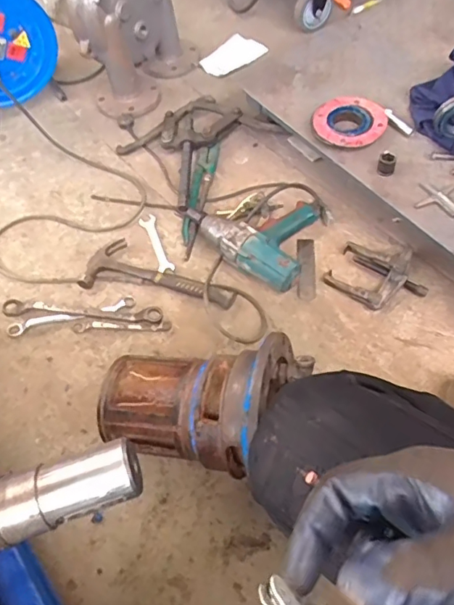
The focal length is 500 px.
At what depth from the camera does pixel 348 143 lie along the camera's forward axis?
100.4 centimetres

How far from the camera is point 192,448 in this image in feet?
2.332

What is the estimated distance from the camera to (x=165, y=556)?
0.769 meters

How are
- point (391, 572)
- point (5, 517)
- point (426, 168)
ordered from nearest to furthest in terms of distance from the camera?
point (391, 572)
point (5, 517)
point (426, 168)

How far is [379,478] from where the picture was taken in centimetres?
26.1

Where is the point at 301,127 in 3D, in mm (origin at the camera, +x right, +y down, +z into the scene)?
(165, -389, 1098)

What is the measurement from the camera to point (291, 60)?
4.033ft

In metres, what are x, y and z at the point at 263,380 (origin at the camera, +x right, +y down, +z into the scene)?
(0.049, 0.102, 0.662)

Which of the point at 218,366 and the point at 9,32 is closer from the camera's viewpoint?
the point at 218,366

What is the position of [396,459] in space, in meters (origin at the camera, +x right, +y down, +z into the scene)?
(0.092, 0.085, 0.271)

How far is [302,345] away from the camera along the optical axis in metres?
0.923

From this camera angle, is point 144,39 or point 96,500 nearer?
point 96,500

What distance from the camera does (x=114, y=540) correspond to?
2.576 ft

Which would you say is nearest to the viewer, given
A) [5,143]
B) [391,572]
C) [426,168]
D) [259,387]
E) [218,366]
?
[391,572]

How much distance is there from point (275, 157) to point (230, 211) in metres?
0.208

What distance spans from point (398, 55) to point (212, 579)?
118.0 centimetres

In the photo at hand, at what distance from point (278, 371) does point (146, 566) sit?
354 millimetres

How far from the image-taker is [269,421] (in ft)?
1.456

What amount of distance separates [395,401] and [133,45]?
116.5cm

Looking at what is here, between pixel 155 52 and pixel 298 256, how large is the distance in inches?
29.33

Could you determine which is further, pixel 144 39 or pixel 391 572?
pixel 144 39

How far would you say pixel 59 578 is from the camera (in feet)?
2.514

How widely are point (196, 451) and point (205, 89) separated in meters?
1.007
